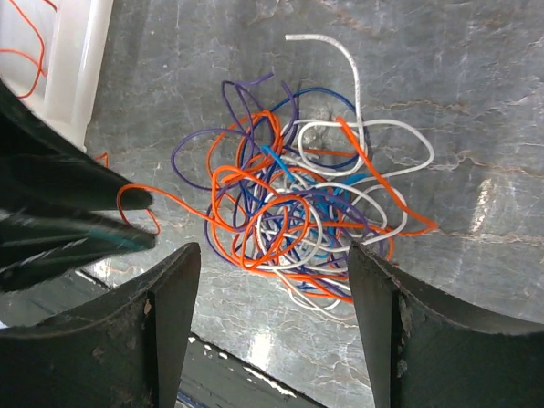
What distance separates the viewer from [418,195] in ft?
0.647

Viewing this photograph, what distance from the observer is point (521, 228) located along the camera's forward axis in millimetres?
178

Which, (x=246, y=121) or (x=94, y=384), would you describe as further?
(x=246, y=121)

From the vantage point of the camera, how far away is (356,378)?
0.232 m

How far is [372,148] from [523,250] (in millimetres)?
94

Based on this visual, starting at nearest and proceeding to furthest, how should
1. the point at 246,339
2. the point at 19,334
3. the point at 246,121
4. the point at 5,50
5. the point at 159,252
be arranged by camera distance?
1. the point at 19,334
2. the point at 246,121
3. the point at 246,339
4. the point at 159,252
5. the point at 5,50

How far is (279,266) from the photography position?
0.228m

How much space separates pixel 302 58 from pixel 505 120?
0.376 feet

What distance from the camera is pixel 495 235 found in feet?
0.602

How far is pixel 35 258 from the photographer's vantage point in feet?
0.586

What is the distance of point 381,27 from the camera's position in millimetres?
192

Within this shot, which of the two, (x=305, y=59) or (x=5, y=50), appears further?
(x=5, y=50)

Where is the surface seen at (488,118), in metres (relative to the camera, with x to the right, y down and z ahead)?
(0.109, -0.043, 0.177)

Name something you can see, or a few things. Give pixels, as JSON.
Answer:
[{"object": "cables", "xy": [279, 227]}]

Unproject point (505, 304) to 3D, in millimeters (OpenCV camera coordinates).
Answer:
(125, 54, 187)

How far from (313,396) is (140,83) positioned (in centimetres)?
26.2

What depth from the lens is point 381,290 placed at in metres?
0.102

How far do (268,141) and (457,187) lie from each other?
0.115 meters
